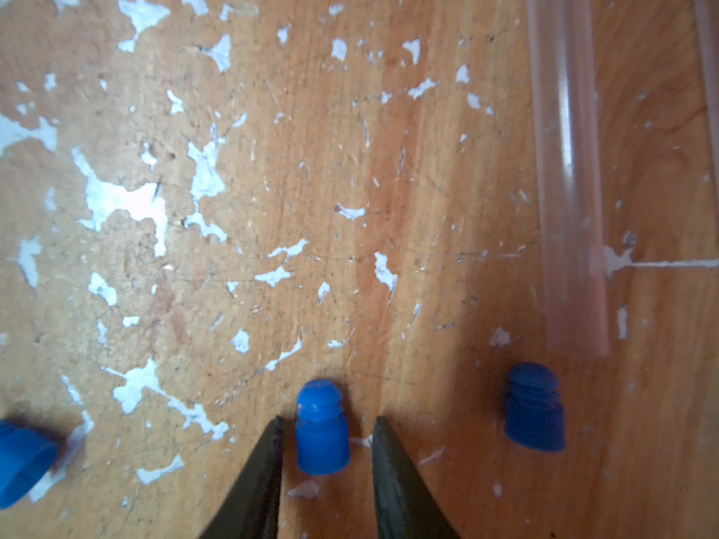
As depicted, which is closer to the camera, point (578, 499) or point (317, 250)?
point (317, 250)

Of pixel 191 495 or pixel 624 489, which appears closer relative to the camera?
pixel 191 495

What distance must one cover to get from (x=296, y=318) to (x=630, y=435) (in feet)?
0.408

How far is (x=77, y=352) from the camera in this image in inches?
3.36

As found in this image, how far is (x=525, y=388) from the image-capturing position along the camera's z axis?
10.0 cm

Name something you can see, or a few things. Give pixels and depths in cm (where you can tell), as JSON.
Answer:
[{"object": "loose stopper", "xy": [534, 406], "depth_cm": 9.8}, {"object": "uncapped tube", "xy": [569, 187]}, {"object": "blue stopper", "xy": [323, 433], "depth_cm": 8.8}, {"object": "tipped stopper", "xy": [0, 461], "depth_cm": 7.3}]

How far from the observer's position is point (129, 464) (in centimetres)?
9.1

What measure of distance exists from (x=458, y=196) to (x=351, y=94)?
0.147 ft

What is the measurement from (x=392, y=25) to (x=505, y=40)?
36 millimetres

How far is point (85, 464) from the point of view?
0.291ft

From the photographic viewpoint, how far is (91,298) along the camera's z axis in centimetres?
8.5

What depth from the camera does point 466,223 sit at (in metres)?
0.102

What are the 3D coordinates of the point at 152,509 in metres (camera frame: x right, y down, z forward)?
(-0.068, 0.073, 0.093)

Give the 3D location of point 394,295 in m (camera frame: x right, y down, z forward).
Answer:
(0.011, 0.008, 0.100)

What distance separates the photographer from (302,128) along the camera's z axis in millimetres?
91

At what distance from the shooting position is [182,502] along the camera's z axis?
9.5 centimetres

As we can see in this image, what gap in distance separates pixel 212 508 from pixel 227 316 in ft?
0.198
